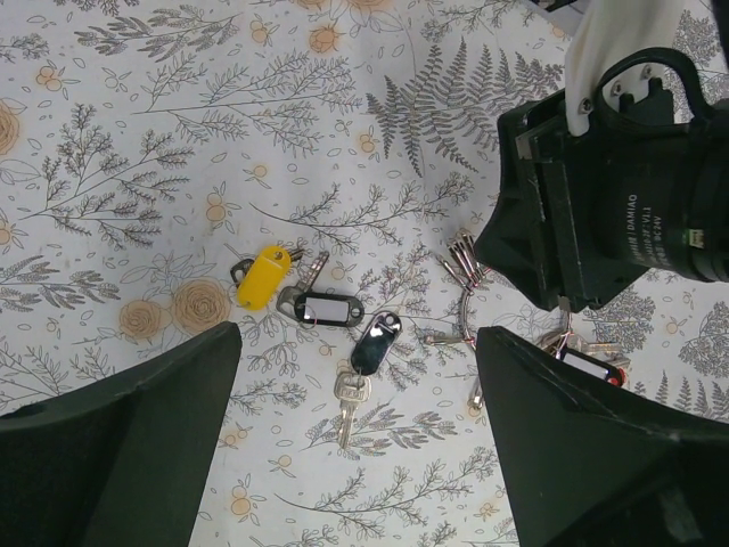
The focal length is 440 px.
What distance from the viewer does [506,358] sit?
124 mm

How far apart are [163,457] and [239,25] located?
1.020ft

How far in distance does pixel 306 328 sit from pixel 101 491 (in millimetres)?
237

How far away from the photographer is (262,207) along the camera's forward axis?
30.9cm

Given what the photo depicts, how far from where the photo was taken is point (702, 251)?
0.492ft

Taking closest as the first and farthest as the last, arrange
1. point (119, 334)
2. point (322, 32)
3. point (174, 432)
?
point (174, 432), point (119, 334), point (322, 32)

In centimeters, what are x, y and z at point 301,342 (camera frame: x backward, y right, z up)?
(-30.9, -4.6, -4.4)

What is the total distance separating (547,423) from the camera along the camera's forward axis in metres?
0.096

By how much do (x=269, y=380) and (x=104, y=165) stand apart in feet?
0.604

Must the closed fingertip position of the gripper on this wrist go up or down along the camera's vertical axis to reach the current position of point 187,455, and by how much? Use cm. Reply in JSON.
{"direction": "down", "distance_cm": 2.4}

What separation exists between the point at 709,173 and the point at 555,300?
0.090 meters

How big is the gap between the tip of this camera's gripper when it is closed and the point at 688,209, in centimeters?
12.1

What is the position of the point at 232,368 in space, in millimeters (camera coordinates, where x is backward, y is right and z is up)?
(-140, -42, -28)

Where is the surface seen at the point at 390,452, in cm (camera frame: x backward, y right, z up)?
(-31.5, 1.6, -12.4)

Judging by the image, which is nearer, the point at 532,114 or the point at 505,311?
the point at 532,114

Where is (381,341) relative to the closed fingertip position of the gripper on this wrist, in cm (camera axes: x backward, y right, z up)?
(-16.4, 1.3, -2.5)

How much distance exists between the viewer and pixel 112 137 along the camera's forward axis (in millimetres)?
298

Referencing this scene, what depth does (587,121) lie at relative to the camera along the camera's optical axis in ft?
0.565

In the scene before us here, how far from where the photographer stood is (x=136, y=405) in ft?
0.271

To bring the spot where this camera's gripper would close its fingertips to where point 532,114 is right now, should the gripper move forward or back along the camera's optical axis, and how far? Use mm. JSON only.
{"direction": "forward", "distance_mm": 30}

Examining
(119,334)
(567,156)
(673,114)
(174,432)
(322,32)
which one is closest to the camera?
(174,432)

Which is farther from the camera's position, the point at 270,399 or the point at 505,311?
the point at 505,311

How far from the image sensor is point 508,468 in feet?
0.401

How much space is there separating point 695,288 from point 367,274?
262 mm

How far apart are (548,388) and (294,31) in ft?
1.023

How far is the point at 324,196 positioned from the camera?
1.031 feet

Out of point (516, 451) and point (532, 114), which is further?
point (532, 114)
